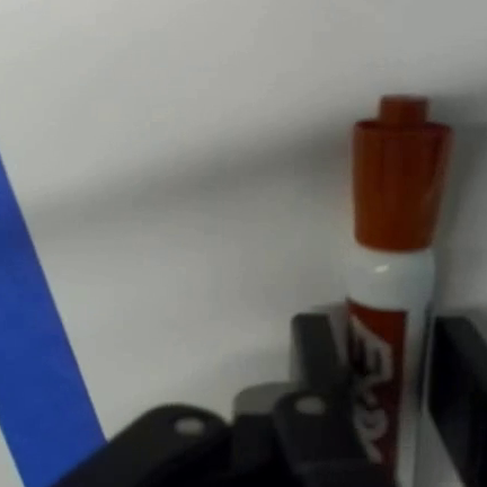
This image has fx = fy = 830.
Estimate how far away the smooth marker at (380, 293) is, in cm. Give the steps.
Real size ≈ 1.6 cm
Opposite edges: (348, 290), (432, 300)
Apparent size = √((432 − 348)² + (300 − 290)²) = 85 px
Depth = focal length × real size / apparent size = 830 × 1.6 / 85 = 15.6 cm
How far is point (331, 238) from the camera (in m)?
0.17
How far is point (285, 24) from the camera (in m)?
0.16
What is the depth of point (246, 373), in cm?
18.1
